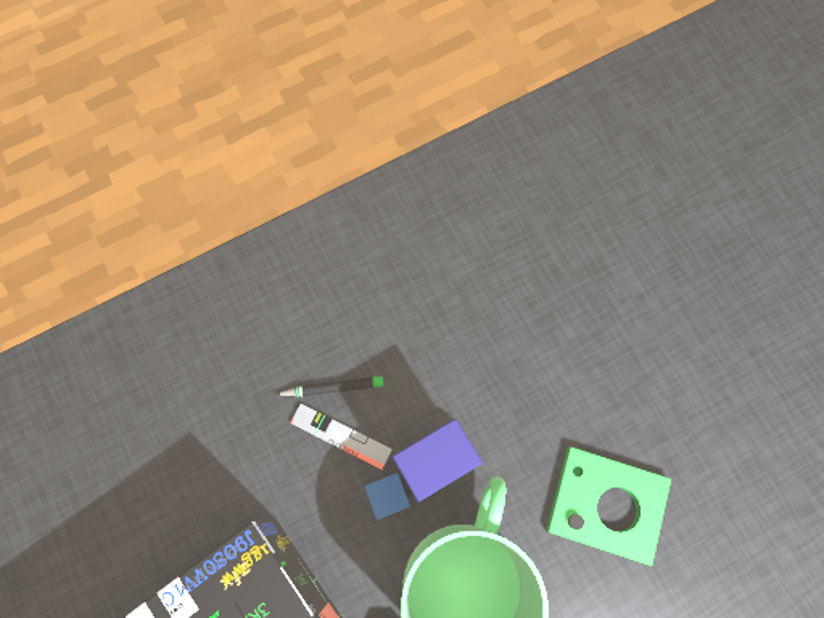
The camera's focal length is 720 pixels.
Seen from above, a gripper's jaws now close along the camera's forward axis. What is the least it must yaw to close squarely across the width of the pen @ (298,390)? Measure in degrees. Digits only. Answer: 7
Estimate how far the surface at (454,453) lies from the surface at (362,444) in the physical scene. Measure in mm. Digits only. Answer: 99
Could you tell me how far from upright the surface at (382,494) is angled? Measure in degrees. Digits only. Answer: 90
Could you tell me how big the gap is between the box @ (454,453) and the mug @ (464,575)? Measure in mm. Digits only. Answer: 12
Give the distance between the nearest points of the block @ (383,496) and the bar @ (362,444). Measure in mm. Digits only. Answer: 7
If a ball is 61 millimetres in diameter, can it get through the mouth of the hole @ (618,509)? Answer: No.
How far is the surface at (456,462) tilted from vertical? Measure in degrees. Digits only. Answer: 90
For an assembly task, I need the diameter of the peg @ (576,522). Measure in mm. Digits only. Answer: 11
